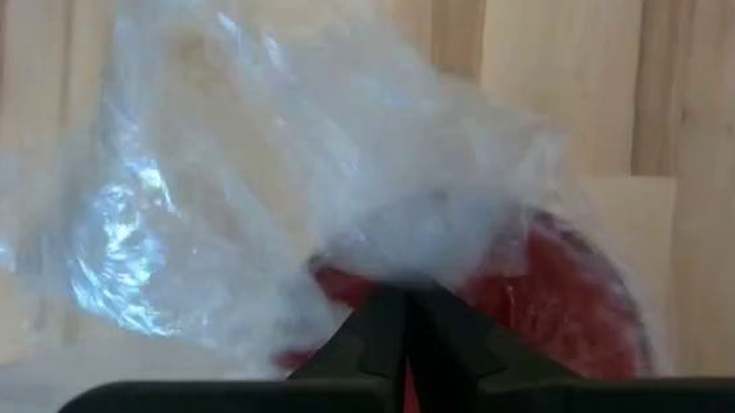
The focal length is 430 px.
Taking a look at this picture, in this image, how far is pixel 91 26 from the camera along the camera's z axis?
0.24 m

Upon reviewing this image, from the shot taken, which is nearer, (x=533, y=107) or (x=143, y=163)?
(x=533, y=107)

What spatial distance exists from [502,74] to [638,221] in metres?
0.09

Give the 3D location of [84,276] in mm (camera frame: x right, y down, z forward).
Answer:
(-154, 38, 230)

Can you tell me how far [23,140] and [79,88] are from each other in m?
0.04

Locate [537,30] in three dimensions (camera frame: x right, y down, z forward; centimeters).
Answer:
(7.8, -8.1, 19.7)

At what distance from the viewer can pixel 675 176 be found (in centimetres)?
18.5

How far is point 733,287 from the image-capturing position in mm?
179

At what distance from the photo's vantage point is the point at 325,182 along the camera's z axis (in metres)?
0.21

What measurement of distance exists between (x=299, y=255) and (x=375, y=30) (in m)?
0.12

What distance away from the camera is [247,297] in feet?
0.72

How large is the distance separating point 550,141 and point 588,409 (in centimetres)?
17.8

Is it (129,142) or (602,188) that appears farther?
(129,142)

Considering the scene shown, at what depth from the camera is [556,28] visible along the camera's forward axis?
0.641 feet

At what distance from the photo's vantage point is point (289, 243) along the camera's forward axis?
0.709 feet

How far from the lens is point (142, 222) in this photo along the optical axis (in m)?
0.23

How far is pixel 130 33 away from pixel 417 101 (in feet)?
0.52

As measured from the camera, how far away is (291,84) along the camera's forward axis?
8.51 inches

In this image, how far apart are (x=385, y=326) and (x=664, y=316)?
0.561 ft

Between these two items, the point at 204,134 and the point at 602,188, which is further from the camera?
the point at 204,134

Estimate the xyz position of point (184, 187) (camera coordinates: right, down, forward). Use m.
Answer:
(-0.096, -0.010, 0.224)
